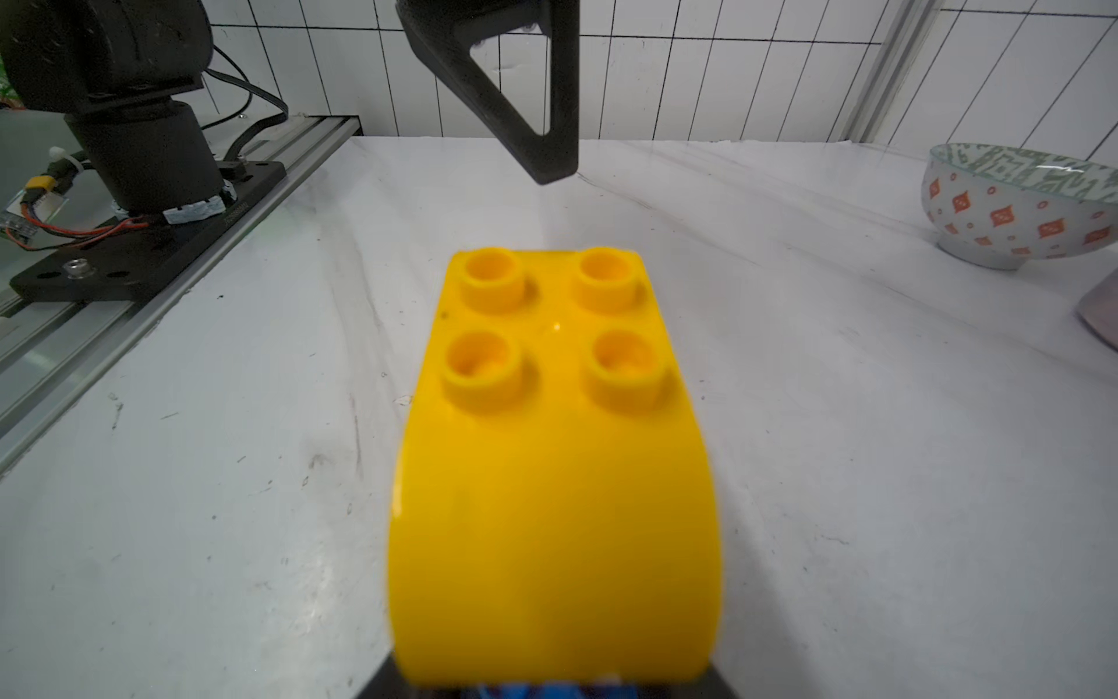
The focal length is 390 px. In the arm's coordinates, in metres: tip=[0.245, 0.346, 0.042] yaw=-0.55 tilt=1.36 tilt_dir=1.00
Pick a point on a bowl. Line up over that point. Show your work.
Bowl: at (987, 207)
Where the gripper would land: (545, 572)
Gap right in the image ≈ 0.279 m
Gap up in the image ≈ 0.210 m
Image right, in the arm's axes = (cos(yaw), sin(yaw)) = (cos(-0.55), sin(-0.55)) = (0.853, -0.523)
Image up, in the arm's axes = (-sin(yaw), cos(yaw)) = (0.523, 0.853)
Move = gap right * image right + gap up * image up = 0.279 * (0.853, -0.523) + 0.210 * (0.523, 0.853) = (0.348, 0.033) m
Goal = tip + move = (0.245, 0.346) + (0.348, 0.033) = (0.593, 0.379) m
Length of the move = sqrt(0.348^2 + 0.033^2) = 0.350 m
Lined up before the move (within 0.02 m)? 0.350 >= 0.02, so no
